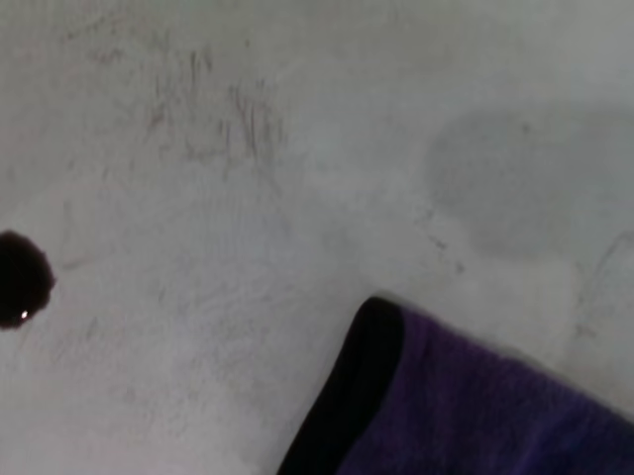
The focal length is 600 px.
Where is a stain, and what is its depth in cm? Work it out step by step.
Pixel: (21, 276)
Edges: (27, 238), (27, 320)
Size in the image = 320 − 238 = 82 px
Physical size ≈ 2.5 cm
Distance = focal length × physical size ÷ size in the image = 600 × 2.5 ÷ 82 = 18.3 cm
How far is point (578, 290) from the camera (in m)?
0.193
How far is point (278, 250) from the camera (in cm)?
19.1
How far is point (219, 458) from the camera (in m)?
0.182
